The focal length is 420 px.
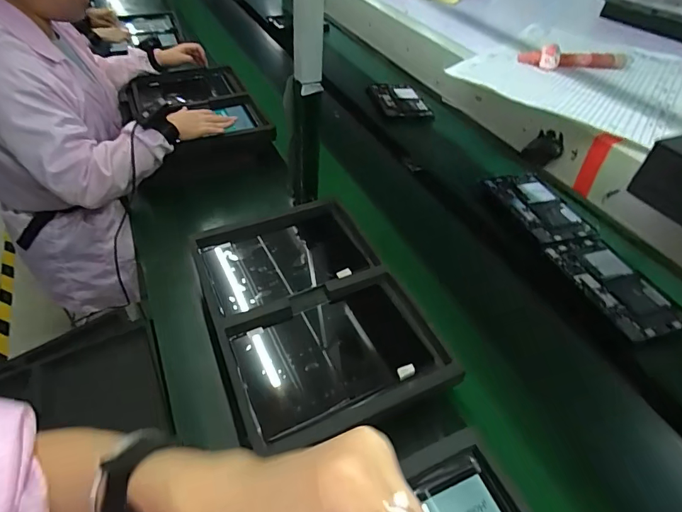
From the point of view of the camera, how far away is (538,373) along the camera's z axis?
737 mm

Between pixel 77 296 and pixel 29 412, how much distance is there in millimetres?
1022

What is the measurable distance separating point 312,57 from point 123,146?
440mm

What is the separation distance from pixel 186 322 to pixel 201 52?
868 mm

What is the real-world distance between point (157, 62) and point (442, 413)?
126.0 centimetres

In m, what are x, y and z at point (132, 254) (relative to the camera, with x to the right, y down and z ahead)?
(-0.548, -0.004, 1.116)

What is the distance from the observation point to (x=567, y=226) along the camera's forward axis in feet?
3.307

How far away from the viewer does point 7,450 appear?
241mm

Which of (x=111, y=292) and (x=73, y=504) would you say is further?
(x=111, y=292)

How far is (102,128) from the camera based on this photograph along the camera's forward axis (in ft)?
3.525

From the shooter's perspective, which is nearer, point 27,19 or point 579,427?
point 579,427

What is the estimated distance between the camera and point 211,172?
107.7 centimetres

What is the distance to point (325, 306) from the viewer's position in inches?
27.01

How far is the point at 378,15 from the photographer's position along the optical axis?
568 mm

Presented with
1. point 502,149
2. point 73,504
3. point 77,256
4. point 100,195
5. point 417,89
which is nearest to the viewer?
point 73,504

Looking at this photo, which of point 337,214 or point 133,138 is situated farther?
point 133,138

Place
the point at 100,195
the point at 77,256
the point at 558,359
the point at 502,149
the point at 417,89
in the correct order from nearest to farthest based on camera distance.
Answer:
the point at 558,359
the point at 100,195
the point at 77,256
the point at 502,149
the point at 417,89

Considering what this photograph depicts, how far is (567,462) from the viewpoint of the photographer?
0.659m

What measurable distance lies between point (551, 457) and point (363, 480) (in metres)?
0.666

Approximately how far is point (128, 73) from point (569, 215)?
1.279 metres

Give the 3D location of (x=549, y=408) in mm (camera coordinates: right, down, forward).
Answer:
(345, 253, 704)

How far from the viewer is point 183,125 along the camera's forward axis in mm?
959

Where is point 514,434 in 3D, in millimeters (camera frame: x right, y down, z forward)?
(287, 294, 700)
